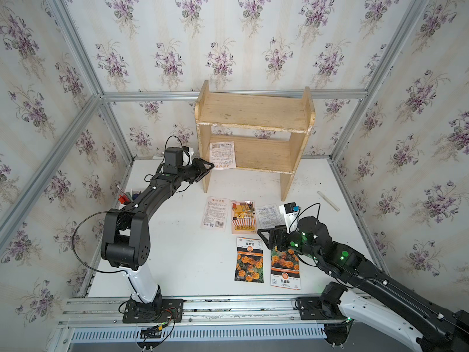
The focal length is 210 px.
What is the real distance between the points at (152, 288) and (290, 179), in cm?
65.5
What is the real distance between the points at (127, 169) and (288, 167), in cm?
89.7
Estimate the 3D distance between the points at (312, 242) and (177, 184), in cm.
43.7
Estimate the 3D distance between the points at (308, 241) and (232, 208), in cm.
47.9
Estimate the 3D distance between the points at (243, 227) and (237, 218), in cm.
5.2
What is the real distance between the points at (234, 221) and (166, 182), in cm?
43.3
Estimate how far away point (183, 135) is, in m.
1.158
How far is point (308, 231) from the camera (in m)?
0.554
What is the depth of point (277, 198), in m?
1.058
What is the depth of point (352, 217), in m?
0.996
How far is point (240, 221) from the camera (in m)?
0.973
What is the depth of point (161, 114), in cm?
106.5
